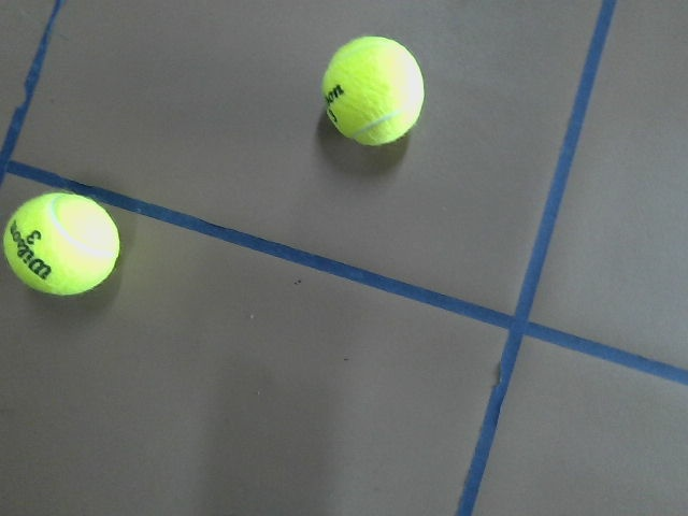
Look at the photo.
depth of the point at (401, 348)
[meters]
0.357

Range to the point at (266, 70)? [meters]
0.376

Looking at this photo, what's the depth of the point at (530, 461)? [meters]
0.348

Can you measure the point at (472, 131) to the point at (11, 200)? [meters]
0.351

